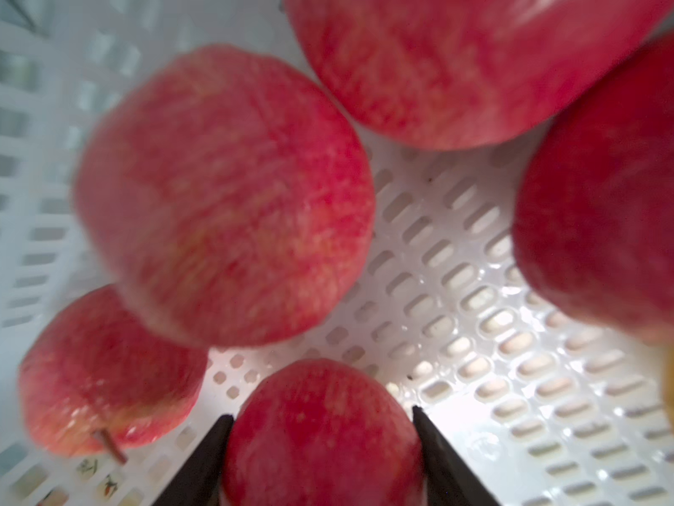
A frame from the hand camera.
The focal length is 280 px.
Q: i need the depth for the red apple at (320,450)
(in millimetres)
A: 60
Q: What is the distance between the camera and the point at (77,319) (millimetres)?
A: 82
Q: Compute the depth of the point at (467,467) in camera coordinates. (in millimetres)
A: 64
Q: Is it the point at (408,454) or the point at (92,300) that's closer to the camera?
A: point at (408,454)
